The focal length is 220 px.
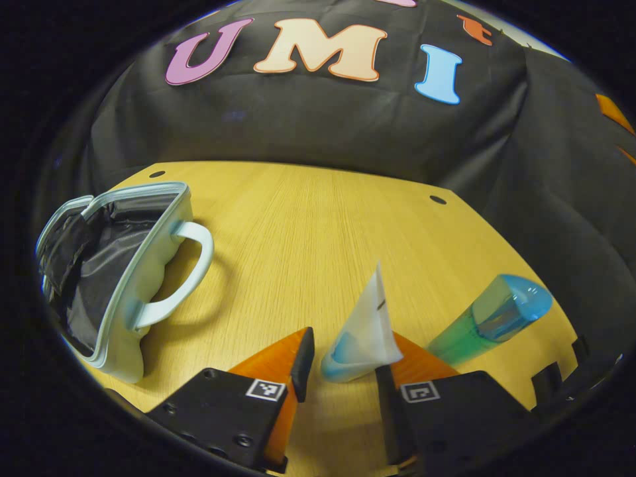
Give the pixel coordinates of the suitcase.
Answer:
(116,278)

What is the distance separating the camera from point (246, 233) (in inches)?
11.72

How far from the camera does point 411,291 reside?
23.5cm

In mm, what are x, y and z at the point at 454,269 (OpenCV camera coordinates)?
(208, 55, 274)

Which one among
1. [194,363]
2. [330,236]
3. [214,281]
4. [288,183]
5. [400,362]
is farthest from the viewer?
[288,183]

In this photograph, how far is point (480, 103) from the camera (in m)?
0.39

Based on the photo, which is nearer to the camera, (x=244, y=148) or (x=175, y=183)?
(x=175, y=183)

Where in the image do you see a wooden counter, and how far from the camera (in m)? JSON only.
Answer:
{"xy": [322, 224], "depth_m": 0.339}

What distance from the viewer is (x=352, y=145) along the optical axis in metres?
0.55

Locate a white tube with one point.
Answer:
(366, 332)

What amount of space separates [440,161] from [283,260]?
606 mm

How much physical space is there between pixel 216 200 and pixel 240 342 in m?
0.31

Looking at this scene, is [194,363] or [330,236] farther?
[330,236]

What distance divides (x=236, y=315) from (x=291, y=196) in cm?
28.7

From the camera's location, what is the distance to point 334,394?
12.6 cm

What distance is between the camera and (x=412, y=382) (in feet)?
0.22

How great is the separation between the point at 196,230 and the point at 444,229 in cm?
42.9

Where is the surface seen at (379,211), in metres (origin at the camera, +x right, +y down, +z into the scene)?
(0.121, -0.061, 0.401)

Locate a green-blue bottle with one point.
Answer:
[491,318]

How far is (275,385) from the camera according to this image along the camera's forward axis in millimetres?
67

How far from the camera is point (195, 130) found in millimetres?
513
